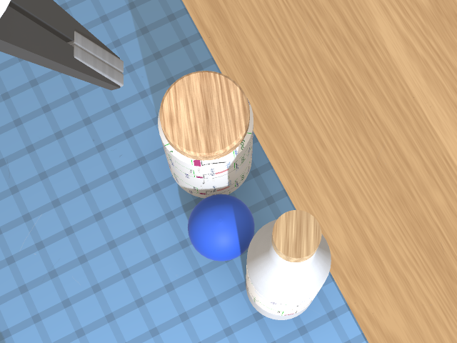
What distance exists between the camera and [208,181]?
718 millimetres

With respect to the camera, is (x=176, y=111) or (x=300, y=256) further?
(x=176, y=111)

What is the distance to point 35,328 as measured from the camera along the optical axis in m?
0.756

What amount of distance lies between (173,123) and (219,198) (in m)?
0.098

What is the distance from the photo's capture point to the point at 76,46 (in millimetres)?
449

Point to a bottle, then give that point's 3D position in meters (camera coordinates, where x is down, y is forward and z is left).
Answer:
(287, 265), at (0.060, 0.567, -0.038)

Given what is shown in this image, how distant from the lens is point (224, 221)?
72.0 centimetres

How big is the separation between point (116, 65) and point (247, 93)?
126.9cm

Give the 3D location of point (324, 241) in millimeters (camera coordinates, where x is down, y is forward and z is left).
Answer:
(49, 625, -68)

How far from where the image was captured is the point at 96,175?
790mm

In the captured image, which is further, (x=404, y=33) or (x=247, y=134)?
(x=404, y=33)

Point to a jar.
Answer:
(207, 133)

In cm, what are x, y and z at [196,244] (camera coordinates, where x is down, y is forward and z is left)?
(6.0, 73.2, 2.6)

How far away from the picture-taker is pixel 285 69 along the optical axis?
5.751 feet

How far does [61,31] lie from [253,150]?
1.224 feet

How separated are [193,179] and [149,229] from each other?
0.272 ft

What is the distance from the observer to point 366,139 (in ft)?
5.620

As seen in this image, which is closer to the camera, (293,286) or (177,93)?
(293,286)

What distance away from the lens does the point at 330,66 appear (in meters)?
1.753
